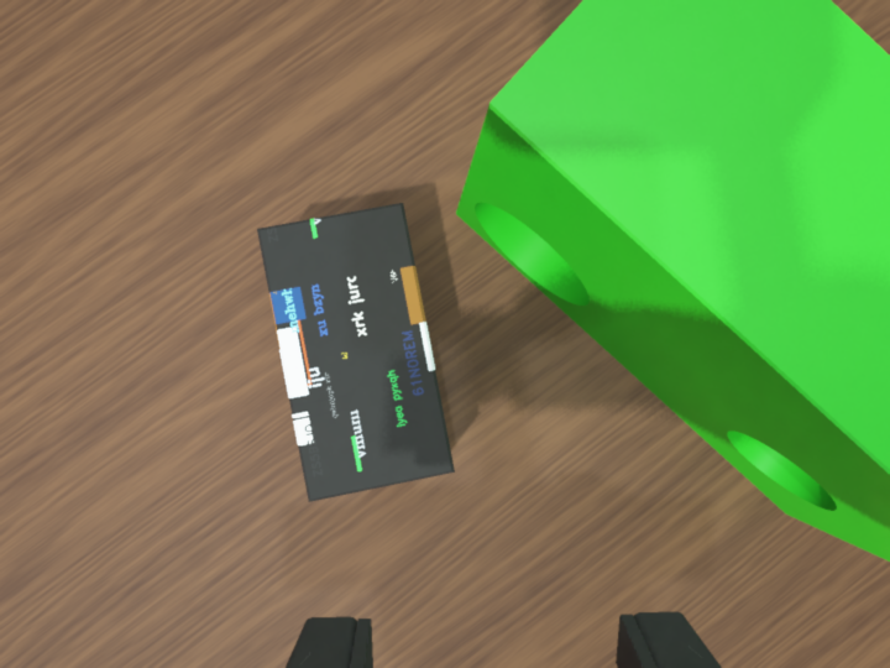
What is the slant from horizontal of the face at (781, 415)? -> About 90 deg.
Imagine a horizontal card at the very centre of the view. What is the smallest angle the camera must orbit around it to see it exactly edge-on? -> About 87 deg.
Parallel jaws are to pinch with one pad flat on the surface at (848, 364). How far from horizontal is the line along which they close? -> About 90 deg.
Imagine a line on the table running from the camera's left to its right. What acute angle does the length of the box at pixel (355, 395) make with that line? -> About 79 deg.
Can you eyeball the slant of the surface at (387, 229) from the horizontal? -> About 0 deg.
